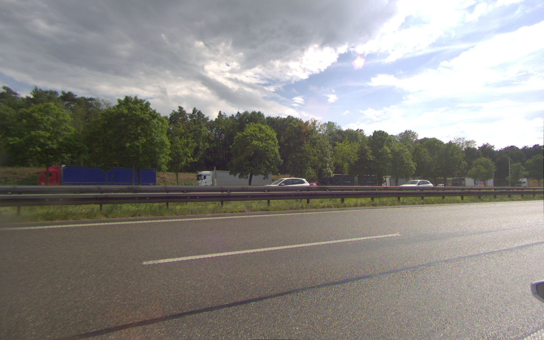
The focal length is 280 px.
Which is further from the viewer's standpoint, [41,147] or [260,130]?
[260,130]

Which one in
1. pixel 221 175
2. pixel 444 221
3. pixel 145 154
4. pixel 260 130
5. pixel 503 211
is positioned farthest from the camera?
pixel 221 175

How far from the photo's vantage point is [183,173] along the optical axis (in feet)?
228

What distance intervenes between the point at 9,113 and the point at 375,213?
70921 millimetres

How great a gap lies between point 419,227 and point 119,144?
117 feet

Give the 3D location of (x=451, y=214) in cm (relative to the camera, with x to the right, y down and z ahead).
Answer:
(644, 150, 1014)

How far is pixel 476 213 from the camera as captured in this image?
10866 mm

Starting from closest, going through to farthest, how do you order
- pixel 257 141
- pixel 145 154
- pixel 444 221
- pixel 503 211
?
pixel 444 221, pixel 503 211, pixel 145 154, pixel 257 141

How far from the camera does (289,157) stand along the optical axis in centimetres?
4745

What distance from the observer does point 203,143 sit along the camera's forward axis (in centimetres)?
7764

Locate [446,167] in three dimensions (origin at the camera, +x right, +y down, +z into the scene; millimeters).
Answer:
(42510, -1179, 68653)

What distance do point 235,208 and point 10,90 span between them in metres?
85.0

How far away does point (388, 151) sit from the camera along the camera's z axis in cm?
5747

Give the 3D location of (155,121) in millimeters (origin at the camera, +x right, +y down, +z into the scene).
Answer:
(-14373, -5854, 33736)

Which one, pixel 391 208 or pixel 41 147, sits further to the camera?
pixel 41 147

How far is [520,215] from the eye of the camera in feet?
34.2

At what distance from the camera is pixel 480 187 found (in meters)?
22.0

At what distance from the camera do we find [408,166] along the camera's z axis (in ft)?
183

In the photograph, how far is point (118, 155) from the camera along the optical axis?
35610 mm

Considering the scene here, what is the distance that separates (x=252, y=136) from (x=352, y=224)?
33951mm

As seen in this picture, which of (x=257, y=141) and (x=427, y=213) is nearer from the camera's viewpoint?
(x=427, y=213)

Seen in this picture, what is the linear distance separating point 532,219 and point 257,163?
3352 cm

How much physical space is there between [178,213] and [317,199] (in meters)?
7.71
